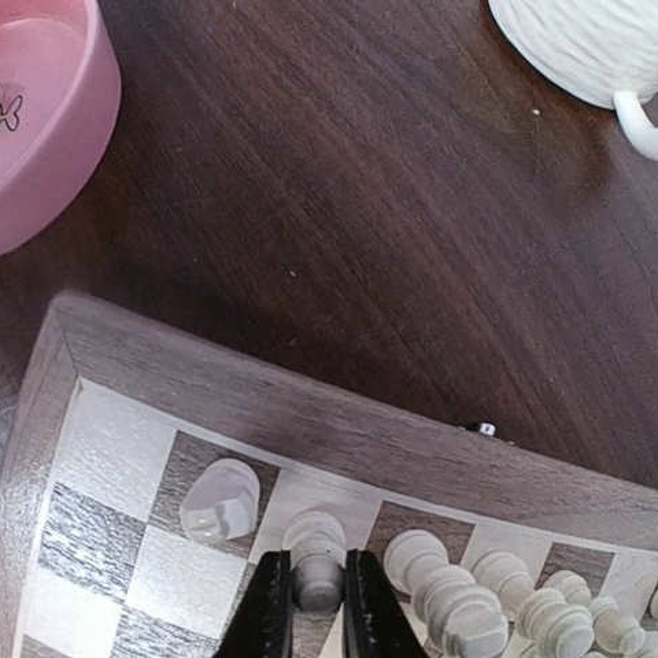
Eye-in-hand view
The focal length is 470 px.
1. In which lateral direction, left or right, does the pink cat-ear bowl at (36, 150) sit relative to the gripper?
The answer is left.
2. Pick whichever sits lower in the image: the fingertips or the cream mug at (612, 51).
The fingertips are lower in the image.
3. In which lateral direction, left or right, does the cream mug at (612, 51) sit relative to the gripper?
The answer is right.
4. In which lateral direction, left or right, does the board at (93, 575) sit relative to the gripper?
The answer is left.
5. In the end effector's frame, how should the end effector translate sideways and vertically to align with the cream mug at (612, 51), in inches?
The gripper should go 4.7 inches right and 5.2 inches up.
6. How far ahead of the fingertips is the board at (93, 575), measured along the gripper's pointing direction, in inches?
About 0.5 inches.
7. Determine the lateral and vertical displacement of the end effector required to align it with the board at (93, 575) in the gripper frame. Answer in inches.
The sideways and vertical offset from the gripper's axis to the board at (93, 575) is 2.6 inches left and 1.1 inches down.
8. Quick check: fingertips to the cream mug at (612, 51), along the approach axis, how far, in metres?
About 0.108 metres.
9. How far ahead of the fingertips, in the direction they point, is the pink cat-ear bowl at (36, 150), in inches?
Around 2.5 inches forward.
